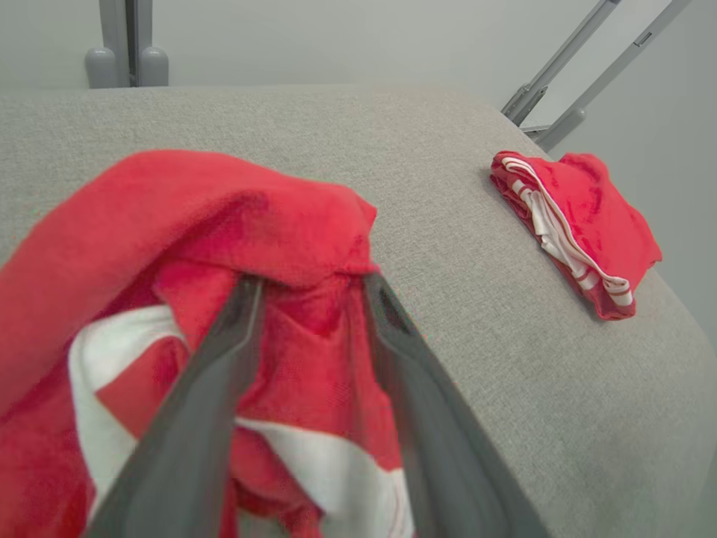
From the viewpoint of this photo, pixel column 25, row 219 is 6.7 inches away.
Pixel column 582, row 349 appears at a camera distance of 11.3 inches.
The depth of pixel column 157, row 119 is 9.7 inches.
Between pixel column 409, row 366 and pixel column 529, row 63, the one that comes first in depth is pixel column 409, row 366.
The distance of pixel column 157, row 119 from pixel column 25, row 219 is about 4.6 inches.
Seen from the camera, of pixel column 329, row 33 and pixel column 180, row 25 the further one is pixel column 329, row 33.
